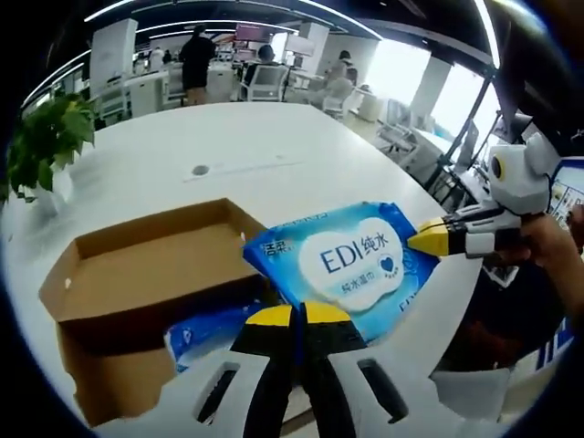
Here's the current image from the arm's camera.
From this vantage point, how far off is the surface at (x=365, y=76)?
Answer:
400.3 cm
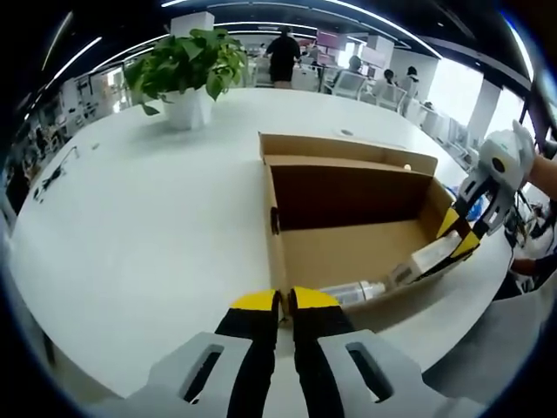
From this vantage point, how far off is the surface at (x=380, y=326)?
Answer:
14.8 cm
